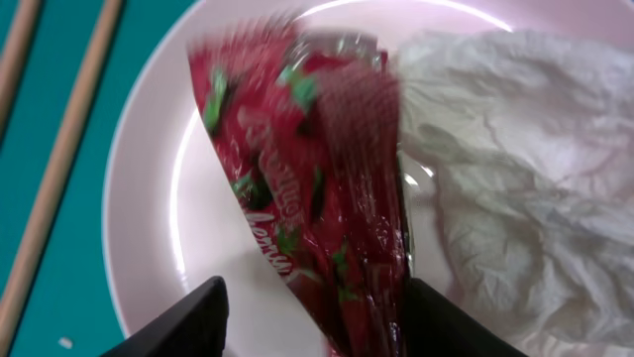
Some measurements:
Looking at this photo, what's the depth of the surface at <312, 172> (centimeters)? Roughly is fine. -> I'd estimate 10 centimeters.
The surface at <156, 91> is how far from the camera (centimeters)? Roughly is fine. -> The depth is 11 centimeters.
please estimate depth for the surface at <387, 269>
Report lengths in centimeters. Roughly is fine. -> Roughly 9 centimeters.
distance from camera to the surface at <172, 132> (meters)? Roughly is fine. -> Its depth is about 0.12 meters.
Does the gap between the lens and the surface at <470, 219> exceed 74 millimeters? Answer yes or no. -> yes
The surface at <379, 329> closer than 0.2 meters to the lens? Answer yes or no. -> yes
